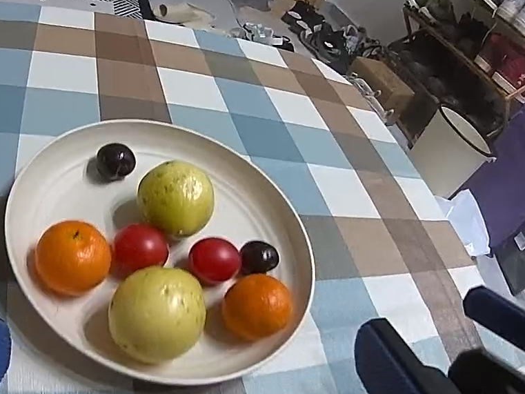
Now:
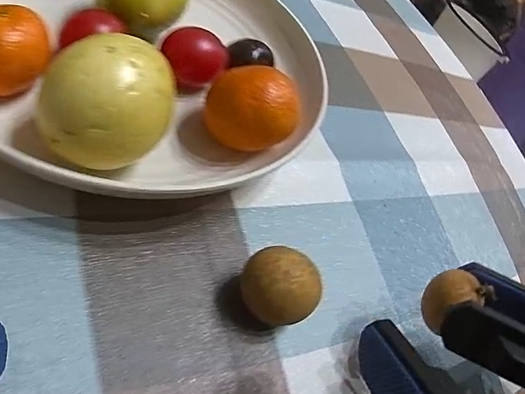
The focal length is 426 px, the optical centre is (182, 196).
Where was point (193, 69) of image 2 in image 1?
[215, 273]
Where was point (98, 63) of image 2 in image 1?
[158, 304]
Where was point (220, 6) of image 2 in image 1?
[235, 195]
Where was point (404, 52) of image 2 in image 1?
[386, 208]
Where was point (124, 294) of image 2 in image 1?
out of view
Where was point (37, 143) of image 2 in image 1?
[102, 334]
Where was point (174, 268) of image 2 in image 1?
out of view
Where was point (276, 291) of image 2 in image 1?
out of view
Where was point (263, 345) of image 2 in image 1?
out of view
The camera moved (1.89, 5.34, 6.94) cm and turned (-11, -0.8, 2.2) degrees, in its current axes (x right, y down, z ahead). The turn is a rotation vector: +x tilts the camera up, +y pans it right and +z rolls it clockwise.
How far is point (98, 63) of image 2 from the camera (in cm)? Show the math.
Match in image 1: (158, 304)
Lens distortion: too large to triangulate
Depth: about 12.6 cm
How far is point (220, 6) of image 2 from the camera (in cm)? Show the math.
Match in image 1: (235, 195)
Lens distortion: too large to triangulate
Depth: about 24.5 cm
